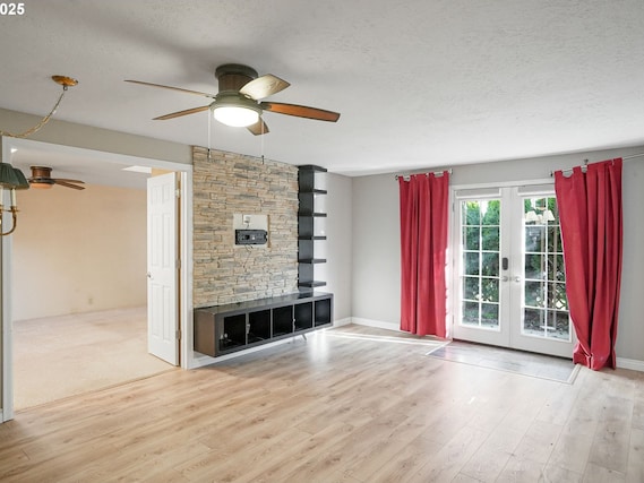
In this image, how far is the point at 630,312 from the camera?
14.3ft

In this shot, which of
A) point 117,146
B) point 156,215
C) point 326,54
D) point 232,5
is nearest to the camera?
point 232,5

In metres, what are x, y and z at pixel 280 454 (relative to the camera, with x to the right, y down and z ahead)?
(-0.28, 1.41, 2.73)

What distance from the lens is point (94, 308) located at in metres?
8.14

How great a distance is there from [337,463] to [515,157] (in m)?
4.12

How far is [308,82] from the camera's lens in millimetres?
2633

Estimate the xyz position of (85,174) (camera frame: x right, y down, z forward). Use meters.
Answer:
(-3.77, -1.07, 6.67)

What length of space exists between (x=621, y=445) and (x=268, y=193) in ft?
14.3

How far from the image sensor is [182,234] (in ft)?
14.9

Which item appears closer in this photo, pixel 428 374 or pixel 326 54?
pixel 326 54

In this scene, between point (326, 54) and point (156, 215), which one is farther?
point (156, 215)

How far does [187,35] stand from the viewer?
2.05m

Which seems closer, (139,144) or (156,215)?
(139,144)

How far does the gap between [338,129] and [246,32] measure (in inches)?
74.2

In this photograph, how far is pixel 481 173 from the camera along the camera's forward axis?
5.38 m

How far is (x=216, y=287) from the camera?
4.79m

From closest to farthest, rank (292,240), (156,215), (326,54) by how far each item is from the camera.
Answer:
(326,54), (156,215), (292,240)

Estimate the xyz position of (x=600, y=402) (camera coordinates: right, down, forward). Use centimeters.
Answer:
(245, 141, 353)

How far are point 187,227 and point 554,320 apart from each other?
4.43 m

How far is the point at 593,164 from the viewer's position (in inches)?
175

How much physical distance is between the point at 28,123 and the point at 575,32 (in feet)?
12.9

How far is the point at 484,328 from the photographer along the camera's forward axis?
5.40 meters

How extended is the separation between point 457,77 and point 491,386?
2.90 metres
